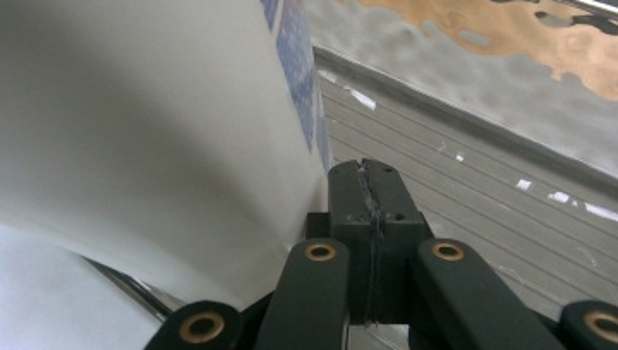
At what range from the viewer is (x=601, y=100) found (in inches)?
5.66

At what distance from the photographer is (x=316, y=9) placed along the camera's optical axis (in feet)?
0.668

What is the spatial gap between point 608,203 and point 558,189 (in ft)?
0.069

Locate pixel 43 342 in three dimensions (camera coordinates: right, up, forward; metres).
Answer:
(-0.112, -0.071, 0.163)

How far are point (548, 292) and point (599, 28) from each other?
0.103 metres

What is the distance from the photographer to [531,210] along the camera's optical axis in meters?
0.164

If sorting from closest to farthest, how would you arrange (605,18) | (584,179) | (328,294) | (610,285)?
1. (328,294)
2. (605,18)
3. (610,285)
4. (584,179)

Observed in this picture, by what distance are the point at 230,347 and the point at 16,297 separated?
0.173 m

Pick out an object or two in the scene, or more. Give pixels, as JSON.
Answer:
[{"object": "white bottle", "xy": [126, 103]}]

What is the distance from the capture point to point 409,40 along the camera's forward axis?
0.589 ft

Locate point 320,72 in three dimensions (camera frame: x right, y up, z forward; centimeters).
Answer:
(0.7, 5.9, 21.6)

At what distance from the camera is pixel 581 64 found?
13.8cm

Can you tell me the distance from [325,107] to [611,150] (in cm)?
13.6

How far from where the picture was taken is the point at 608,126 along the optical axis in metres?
0.150

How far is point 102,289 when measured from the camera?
0.561 feet

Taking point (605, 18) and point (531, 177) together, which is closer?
point (605, 18)

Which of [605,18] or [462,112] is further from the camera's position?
[462,112]

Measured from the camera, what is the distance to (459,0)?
0.486 ft
